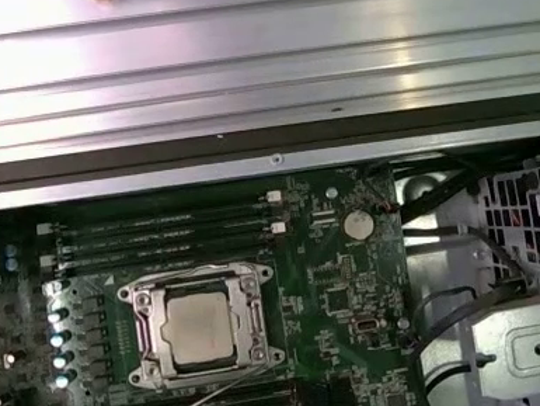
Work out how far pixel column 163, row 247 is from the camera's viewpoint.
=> Pixel column 163, row 247 is at a depth of 37.2 cm.
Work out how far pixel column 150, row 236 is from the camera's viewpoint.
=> Pixel column 150, row 236 is at a depth of 37.3 cm.
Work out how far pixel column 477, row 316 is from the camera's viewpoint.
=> Pixel column 477, row 316 is at a depth of 30.2 cm.
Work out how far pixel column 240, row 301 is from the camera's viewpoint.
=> Pixel column 240, row 301 is at a depth of 36.7 cm.
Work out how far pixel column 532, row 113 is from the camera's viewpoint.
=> Pixel column 532, row 113 is at a depth of 23.2 cm.
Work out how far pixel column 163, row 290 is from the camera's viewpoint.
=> Pixel column 163, row 290 is at a depth of 36.7 cm.
